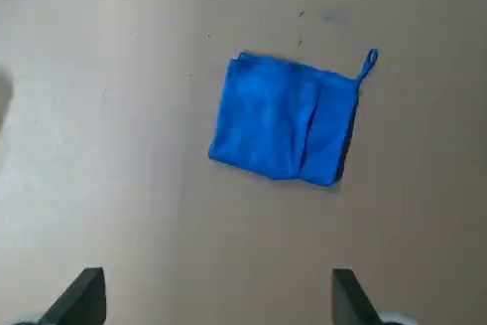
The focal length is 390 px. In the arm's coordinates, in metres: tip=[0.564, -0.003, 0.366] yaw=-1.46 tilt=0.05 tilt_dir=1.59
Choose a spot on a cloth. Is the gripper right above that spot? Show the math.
Cloth: at (286, 111)
Going straight down, the gripper lands at: (249, 150)
Gap right in the image ≈ 0.048 m
Gap up in the image ≈ 0.050 m
Image right, in the arm's axes = (cos(yaw), sin(yaw)) = (cos(-1.46), sin(-1.46)) = (0.111, -0.994)
Image up, in the arm's axes = (-sin(yaw), cos(yaw)) = (0.994, 0.111)
Move = gap right · image right + gap up · image up = 0.048 · (0.111, -0.994) + 0.050 · (0.994, 0.111) = (0.055, -0.042) m
Goal = tip + move = (0.564, -0.003) + (0.055, -0.042) = (0.619, -0.045) m
Length of the move = √(0.055² + (-0.042)²) = 0.069 m
Lined up (within 0.02 m)? 0.069 ≥ 0.02, so no
